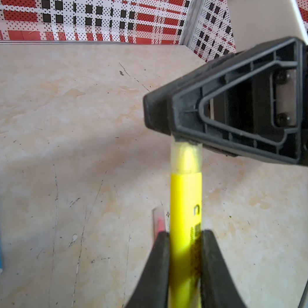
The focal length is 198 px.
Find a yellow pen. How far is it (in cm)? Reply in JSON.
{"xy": [185, 200], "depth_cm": 8.5}
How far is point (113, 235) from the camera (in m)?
0.255
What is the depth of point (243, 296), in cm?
25.8
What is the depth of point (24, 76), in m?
0.396
